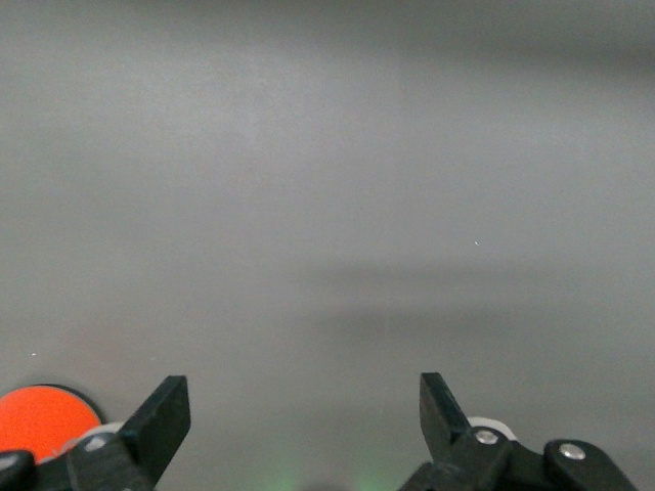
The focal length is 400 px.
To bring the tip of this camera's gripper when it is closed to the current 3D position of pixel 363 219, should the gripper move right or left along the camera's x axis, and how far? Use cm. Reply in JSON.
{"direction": "right", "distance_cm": 6.1}

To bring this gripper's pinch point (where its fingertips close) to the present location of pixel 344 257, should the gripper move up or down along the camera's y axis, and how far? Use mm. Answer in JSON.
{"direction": "up", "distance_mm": 51}

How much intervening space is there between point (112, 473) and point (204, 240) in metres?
0.540

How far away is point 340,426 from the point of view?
2.221 feet

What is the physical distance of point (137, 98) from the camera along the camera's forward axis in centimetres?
55.7

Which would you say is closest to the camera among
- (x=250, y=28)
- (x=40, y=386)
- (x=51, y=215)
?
(x=250, y=28)

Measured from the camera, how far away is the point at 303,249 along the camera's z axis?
24.12 inches

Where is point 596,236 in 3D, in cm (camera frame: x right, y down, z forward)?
(42.7, -2.1, 63.2)

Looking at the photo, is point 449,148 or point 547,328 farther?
point 547,328

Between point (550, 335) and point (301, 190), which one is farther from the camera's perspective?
point (550, 335)

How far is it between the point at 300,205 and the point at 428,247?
21.0 centimetres

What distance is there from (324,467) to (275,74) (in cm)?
65.0

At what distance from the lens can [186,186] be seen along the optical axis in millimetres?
585

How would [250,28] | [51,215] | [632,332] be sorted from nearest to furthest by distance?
[250,28], [51,215], [632,332]

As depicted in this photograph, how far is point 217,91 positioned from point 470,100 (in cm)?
36.7

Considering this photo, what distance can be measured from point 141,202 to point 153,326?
19.7 cm

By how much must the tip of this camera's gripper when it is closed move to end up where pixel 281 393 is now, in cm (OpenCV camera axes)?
(-7.1, 17.7, 49.5)

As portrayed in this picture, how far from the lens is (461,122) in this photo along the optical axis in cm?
58.7

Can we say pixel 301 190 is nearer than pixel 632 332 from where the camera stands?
Yes

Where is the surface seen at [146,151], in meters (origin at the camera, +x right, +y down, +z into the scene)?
(-0.267, -0.142, 0.573)

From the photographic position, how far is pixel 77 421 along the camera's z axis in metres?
0.624

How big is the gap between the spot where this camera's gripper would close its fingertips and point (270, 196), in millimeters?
460

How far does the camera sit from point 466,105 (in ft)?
1.911

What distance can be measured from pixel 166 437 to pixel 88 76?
58.9 centimetres

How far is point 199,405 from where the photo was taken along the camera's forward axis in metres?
0.657

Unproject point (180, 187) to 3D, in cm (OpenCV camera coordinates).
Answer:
(-22.2, -9.2, 58.5)

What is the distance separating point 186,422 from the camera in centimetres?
15.3
